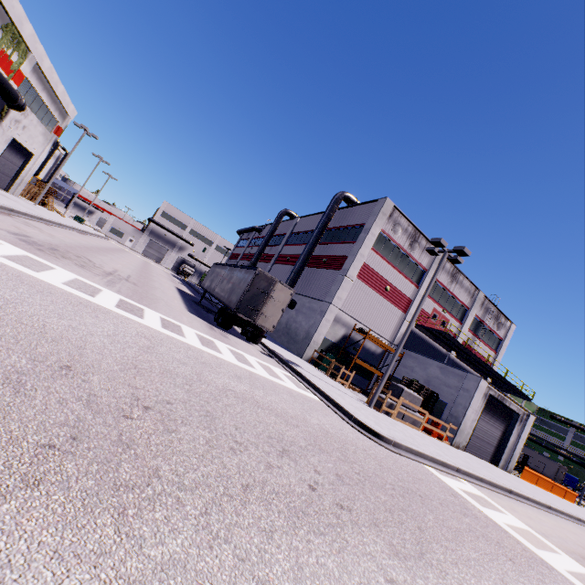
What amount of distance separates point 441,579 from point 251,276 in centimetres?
1406

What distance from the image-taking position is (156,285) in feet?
68.0

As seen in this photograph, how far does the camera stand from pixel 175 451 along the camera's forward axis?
3430 millimetres

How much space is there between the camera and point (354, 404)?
13.5m

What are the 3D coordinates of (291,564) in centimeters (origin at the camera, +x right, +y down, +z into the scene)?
(-1, 252, 271)

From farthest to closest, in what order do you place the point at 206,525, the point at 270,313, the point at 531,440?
1. the point at 531,440
2. the point at 270,313
3. the point at 206,525

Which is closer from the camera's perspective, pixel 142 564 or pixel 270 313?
pixel 142 564

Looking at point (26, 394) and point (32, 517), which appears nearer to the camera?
point (32, 517)

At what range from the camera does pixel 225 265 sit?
24.2 meters

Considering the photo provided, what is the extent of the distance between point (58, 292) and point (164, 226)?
76230mm

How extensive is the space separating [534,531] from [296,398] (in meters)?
8.68

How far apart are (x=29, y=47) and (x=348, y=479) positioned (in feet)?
105

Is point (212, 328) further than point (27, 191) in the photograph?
No

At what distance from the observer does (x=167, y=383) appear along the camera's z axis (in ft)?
17.1

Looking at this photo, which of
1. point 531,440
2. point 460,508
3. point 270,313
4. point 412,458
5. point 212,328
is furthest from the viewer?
point 531,440

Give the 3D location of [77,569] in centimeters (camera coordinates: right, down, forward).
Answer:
(-131, 169, 178)

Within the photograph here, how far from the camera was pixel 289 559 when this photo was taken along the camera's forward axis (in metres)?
2.75

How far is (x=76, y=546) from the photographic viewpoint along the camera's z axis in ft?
6.24

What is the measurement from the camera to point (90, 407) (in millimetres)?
3375

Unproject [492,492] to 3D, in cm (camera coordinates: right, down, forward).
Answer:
(836, 836, 1224)

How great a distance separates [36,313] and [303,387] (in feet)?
31.7

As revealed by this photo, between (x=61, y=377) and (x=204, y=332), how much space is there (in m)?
8.91

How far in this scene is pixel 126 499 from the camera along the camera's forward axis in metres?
2.44
